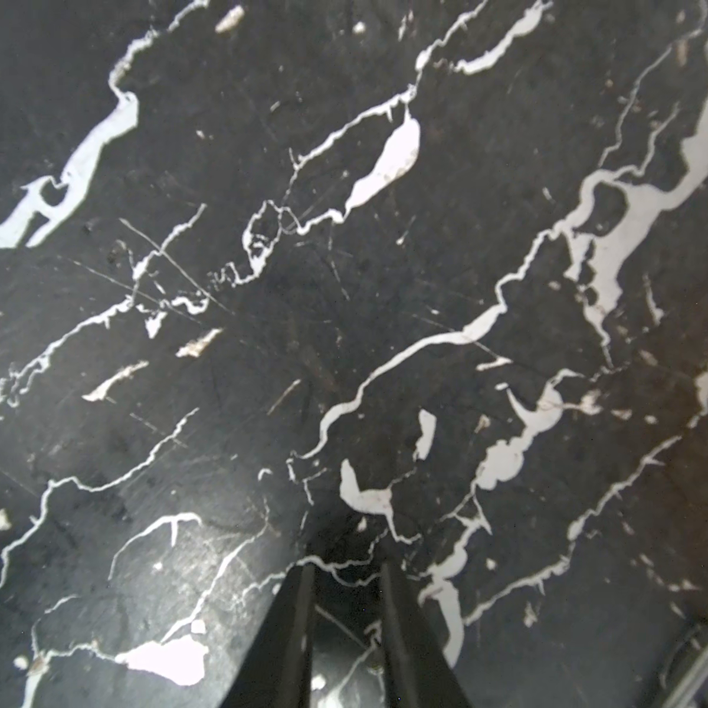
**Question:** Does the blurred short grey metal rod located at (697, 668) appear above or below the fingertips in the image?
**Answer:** below

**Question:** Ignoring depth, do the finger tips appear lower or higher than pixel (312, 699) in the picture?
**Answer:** higher

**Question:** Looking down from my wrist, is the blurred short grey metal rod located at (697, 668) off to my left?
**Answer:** no

